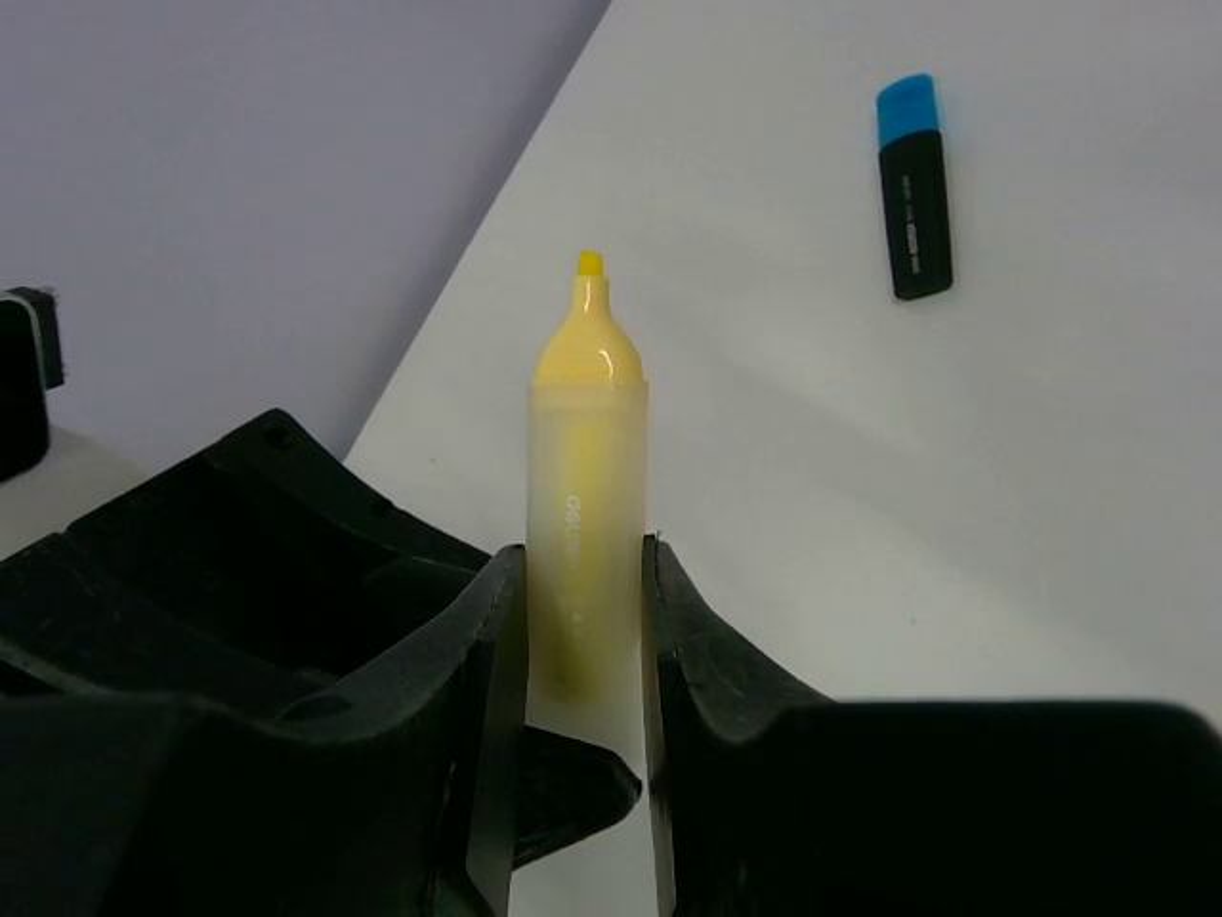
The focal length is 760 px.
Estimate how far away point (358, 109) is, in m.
0.490
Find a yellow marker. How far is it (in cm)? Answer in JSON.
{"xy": [587, 390], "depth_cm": 13.8}
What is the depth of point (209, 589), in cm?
16.0
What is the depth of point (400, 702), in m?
0.076
